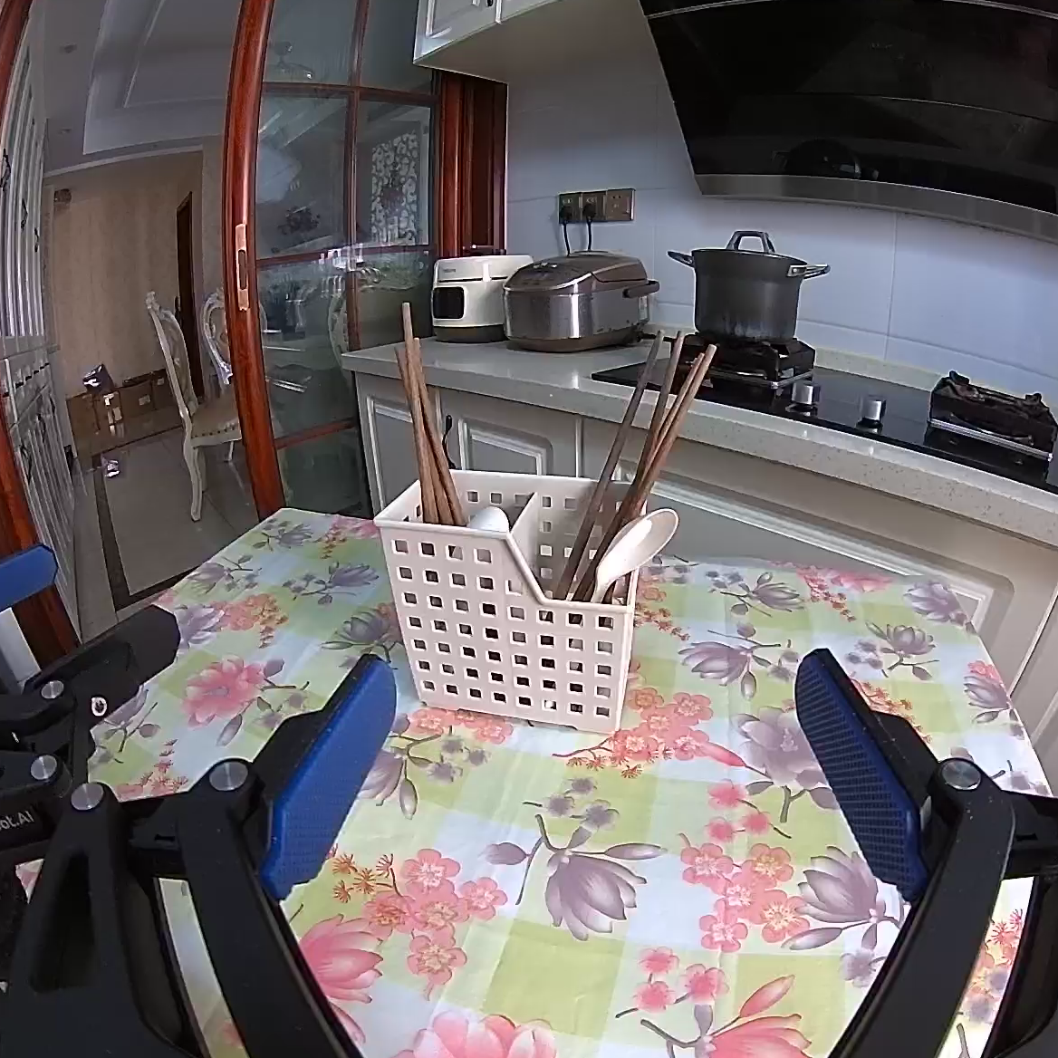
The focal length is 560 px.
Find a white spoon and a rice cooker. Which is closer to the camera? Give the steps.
White spoon: pixel (640, 539), depth: about 32.1 cm
Rice cooker: pixel (469, 281), depth: about 125.9 cm
Comparison: 32.1 < 125.9
Closer to the camera: white spoon
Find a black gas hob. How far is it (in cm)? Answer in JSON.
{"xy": [1053, 469], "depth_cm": 57.4}
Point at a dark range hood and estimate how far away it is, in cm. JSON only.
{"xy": [817, 77], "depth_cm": 72.8}
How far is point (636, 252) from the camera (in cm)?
135.0
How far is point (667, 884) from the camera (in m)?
0.25
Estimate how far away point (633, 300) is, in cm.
120.2
